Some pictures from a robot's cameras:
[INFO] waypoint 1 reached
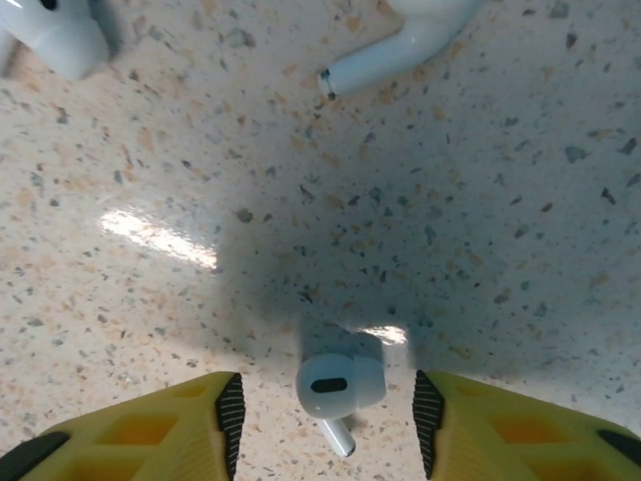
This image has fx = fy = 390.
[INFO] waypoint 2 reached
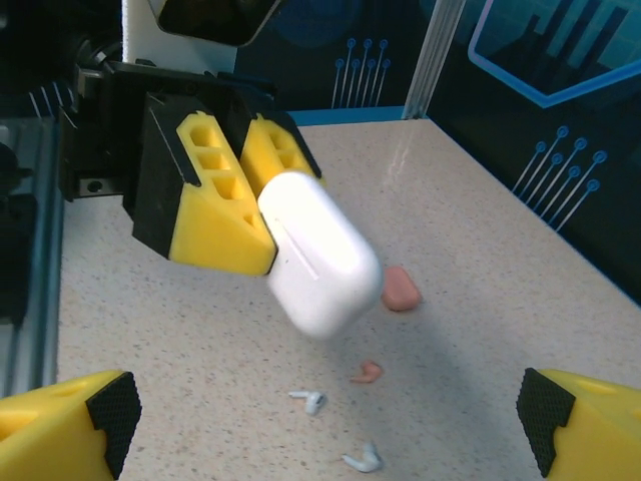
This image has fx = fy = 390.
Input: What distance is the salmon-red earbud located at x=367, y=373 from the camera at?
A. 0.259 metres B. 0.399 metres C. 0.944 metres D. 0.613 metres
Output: B
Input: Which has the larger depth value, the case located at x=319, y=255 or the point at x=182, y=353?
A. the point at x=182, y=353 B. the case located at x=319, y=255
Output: A
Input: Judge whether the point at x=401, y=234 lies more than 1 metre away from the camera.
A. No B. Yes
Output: A
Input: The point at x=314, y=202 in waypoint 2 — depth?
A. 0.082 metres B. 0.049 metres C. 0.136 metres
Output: C
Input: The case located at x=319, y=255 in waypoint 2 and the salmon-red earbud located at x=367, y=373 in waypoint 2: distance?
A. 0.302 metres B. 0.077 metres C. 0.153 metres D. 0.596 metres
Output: A
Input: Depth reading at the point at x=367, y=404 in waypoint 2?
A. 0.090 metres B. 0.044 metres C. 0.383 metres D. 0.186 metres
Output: C
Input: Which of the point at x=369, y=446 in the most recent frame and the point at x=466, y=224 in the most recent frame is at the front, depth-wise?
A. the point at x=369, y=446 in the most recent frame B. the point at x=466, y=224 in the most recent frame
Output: A
